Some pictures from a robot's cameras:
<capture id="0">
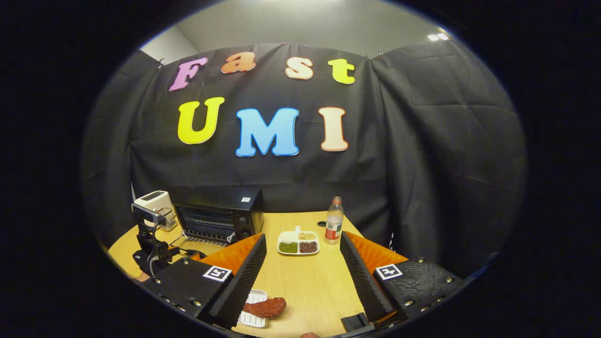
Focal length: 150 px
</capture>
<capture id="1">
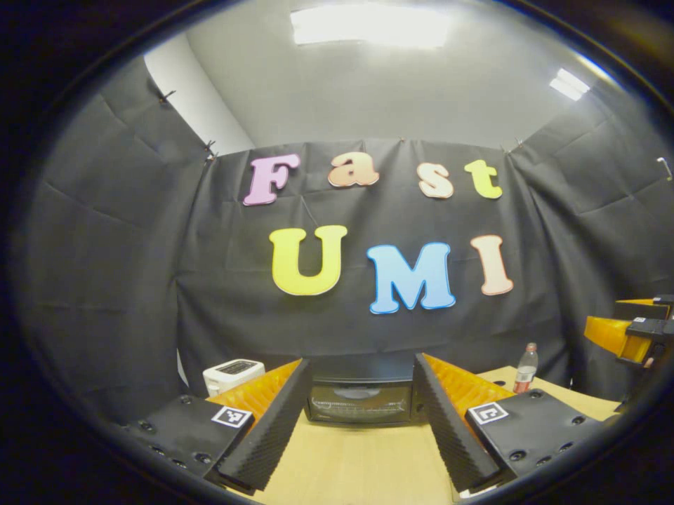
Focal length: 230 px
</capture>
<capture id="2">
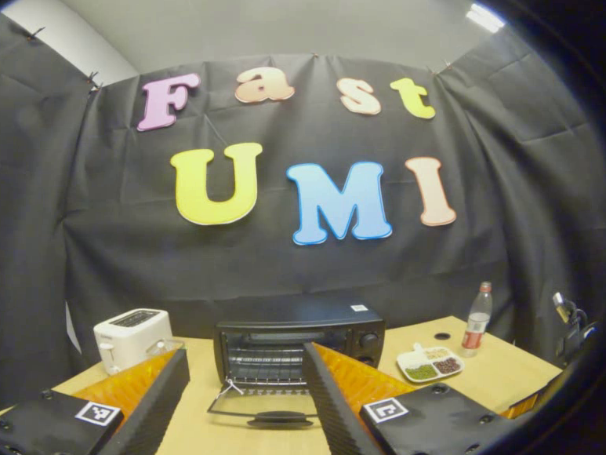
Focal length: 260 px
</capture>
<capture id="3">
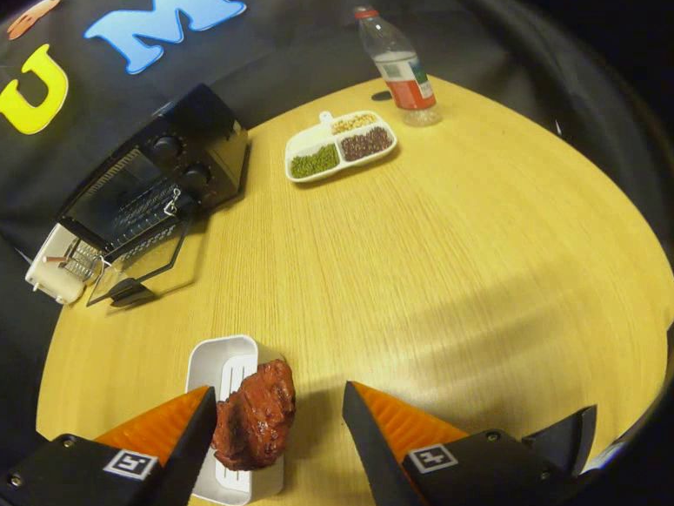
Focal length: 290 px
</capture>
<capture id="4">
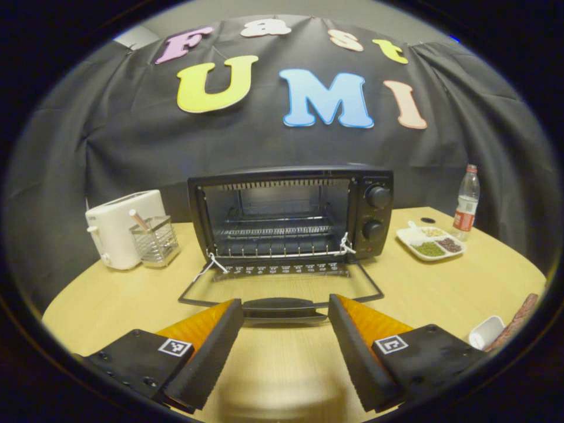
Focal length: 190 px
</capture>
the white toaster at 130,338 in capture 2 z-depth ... 42.5 cm
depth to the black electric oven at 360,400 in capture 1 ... 47.7 cm
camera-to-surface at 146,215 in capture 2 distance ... 81.4 cm
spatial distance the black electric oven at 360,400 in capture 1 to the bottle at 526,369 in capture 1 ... 49.9 cm
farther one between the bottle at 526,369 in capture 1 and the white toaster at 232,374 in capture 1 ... The white toaster
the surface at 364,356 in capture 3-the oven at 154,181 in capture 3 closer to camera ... The surface at 364,356 in capture 3
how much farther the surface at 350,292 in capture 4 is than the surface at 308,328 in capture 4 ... 6.2 cm
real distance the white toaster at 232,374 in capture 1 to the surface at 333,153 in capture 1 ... 132.1 cm
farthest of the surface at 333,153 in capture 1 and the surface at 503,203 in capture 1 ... The surface at 333,153 in capture 1
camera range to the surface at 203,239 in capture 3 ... 37.0 cm
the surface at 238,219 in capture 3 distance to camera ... 36.4 cm
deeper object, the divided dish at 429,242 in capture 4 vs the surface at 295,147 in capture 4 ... The surface at 295,147 in capture 4
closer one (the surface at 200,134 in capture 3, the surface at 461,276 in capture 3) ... The surface at 461,276 in capture 3
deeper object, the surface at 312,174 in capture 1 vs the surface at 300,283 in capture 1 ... The surface at 312,174 in capture 1
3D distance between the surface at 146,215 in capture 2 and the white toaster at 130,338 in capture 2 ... 56.5 cm
